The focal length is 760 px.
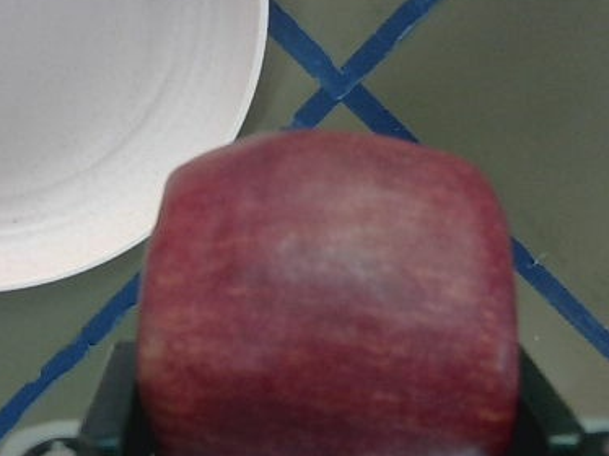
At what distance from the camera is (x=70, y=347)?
12.29 inches

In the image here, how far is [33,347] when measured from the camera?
30.9cm

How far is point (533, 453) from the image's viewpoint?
0.416 feet

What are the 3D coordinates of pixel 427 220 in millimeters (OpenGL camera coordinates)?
(20, 1, -127)

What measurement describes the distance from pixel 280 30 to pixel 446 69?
6.7 cm

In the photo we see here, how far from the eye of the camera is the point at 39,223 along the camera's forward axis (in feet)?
0.890

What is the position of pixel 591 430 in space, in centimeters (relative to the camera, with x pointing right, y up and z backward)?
(4.4, -3.1, -12.1)

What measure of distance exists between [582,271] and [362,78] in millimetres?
142

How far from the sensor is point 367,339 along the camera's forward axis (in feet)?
0.390

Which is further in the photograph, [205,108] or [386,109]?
[386,109]

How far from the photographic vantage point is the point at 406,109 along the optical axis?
0.976 feet

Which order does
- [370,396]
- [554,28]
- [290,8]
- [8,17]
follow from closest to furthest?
1. [370,396]
2. [8,17]
3. [290,8]
4. [554,28]

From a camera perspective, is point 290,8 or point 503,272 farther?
point 290,8

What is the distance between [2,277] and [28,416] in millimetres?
86

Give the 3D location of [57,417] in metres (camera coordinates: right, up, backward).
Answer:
(-0.106, -0.081, -0.325)

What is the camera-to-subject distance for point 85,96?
0.265 m

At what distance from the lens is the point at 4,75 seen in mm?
256

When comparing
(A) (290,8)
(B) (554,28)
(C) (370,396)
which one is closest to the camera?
(C) (370,396)

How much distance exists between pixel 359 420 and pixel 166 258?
43 millimetres

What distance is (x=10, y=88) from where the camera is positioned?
25.9 cm

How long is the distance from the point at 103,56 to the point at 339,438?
0.606 feet

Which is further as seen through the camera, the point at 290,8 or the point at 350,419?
the point at 290,8

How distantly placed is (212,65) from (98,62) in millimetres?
41
